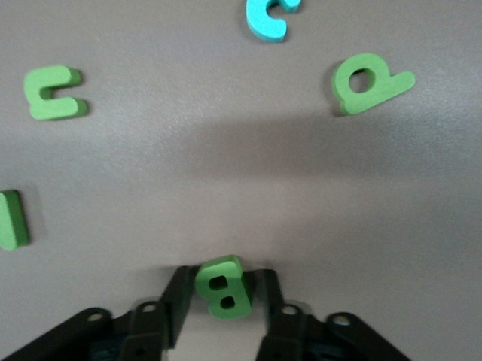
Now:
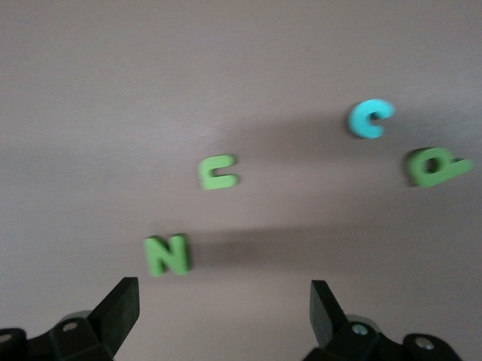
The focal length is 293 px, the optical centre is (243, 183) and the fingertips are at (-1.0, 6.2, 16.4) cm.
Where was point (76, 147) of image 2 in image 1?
out of view
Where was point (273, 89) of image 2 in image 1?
out of view
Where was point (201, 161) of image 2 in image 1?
[28, 74]
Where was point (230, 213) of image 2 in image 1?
[79, 157]
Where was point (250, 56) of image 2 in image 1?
out of view
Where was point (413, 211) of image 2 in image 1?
[340, 152]
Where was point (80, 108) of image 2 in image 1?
out of view
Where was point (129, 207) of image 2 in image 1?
out of view
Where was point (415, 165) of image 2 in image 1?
[340, 80]
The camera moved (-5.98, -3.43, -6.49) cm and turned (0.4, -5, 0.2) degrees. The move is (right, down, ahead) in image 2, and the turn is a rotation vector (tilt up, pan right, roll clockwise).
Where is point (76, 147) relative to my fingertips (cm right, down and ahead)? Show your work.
Same point in image 1: out of view, so can't triangulate
Depth by eye ≈ 22.0 cm
Right of the camera ≈ -12.7 cm
Down from the camera ≈ -2.8 cm
From the fingertips = (right, down, depth) - fingertips = (-12.7, -2.8, 22.0) - (-1.0, 6.2, 16.4) = (-11.7, -9.0, 5.6) cm
If I closed now, would that point be between the fingertips? no
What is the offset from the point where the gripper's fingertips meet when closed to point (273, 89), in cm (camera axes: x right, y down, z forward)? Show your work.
Same point in image 1: out of view, so can't triangulate
Depth by eye ≈ 20.0 cm
Right of the camera = (x - centre x) × depth / focal length = (273 - 243) × 20.0 / 293 = 2.0 cm
Down from the camera = (y - centre y) × depth / focal length = (89 - 183) × 20.0 / 293 = -6.4 cm
From the fingertips = (right, down, depth) - fingertips = (2.0, -6.4, 20.0) - (-1.0, 6.2, 16.4) = (3.0, -12.6, 3.6) cm
If I closed now, would that point be between the fingertips? no
